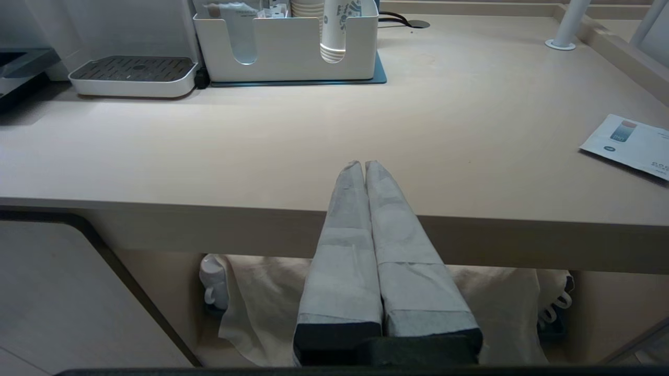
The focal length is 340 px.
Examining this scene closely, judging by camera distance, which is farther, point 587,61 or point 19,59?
point 587,61

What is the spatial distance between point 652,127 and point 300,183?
49.2 cm

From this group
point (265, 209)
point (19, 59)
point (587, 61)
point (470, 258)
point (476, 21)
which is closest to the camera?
point (265, 209)

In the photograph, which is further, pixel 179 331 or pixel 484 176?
pixel 179 331

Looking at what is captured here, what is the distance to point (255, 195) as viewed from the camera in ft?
1.258

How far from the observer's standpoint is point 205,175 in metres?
0.410

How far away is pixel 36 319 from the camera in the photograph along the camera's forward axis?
629mm

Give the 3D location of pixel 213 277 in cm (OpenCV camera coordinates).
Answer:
(-24.5, 17.3, 69.3)

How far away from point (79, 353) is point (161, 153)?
602mm

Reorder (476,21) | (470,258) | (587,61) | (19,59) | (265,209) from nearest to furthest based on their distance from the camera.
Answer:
(265,209), (470,258), (19,59), (587,61), (476,21)

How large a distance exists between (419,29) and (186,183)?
0.632m

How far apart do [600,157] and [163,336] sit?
75.5 centimetres

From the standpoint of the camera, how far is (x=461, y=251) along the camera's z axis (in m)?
0.402

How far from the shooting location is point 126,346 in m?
0.688

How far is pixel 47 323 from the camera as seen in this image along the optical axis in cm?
63.6

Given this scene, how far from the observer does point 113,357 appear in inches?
29.42

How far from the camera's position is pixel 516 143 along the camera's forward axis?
1.493 feet

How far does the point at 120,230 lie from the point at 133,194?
72 mm

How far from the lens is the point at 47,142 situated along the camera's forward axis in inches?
18.27

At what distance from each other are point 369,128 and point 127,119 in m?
0.355

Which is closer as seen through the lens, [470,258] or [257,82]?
[470,258]

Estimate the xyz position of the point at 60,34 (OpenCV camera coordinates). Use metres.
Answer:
(-0.438, -0.255, 0.543)

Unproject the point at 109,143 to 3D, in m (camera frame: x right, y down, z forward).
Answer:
(-0.305, -0.067, 0.460)
